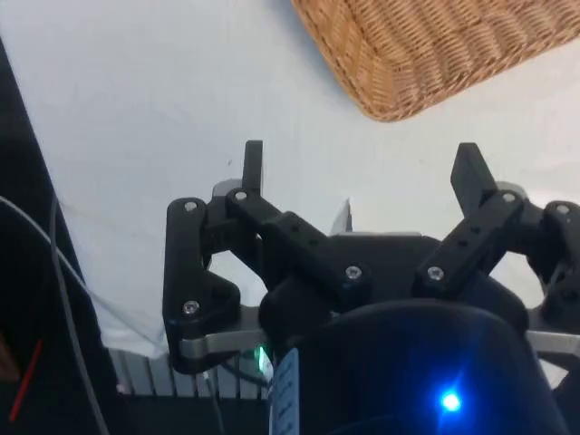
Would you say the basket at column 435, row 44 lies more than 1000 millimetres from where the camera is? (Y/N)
N
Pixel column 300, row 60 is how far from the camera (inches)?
22.5 inches
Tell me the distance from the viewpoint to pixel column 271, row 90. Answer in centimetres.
59.8 centimetres
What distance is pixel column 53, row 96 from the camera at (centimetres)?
61.2 centimetres
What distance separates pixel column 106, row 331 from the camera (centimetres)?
93.4 centimetres
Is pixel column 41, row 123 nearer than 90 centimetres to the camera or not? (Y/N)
Y
